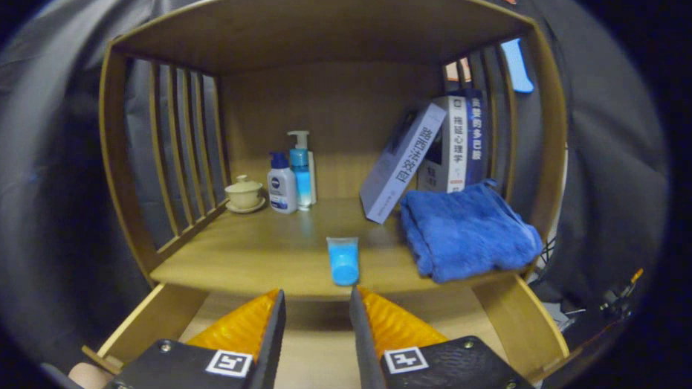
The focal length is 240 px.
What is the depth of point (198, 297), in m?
0.361
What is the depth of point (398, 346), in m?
0.078
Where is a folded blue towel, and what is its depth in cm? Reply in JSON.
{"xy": [466, 234], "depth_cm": 24.3}
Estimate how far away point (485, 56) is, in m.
0.266
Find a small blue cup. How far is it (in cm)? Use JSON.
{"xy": [343, 260], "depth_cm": 26.3}
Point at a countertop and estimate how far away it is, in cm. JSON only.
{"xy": [254, 256], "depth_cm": 34.1}
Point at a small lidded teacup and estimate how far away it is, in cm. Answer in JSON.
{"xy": [244, 193], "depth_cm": 50.0}
